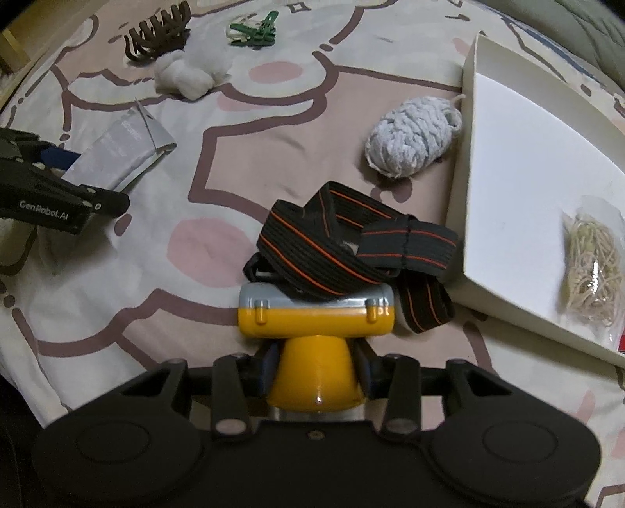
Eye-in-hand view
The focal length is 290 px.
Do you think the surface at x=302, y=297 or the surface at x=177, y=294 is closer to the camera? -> The surface at x=302, y=297.
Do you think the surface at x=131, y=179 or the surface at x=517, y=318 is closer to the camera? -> The surface at x=517, y=318.
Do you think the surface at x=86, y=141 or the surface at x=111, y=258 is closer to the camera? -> The surface at x=111, y=258.
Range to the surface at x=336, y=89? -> 215 mm.
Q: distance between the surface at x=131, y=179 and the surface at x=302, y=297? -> 167 mm.
